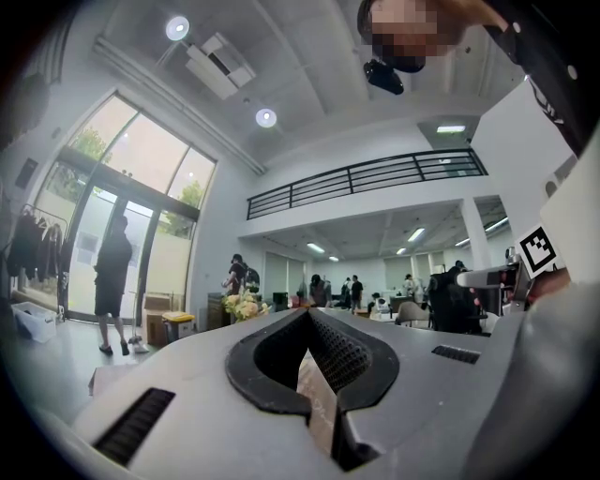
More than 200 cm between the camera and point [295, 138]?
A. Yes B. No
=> A
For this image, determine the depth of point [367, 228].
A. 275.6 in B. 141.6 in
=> B
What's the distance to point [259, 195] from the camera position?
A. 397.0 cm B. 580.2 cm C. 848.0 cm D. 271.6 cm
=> A
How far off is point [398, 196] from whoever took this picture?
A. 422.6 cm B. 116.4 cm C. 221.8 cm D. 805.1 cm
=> C
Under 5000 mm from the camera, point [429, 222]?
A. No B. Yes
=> B
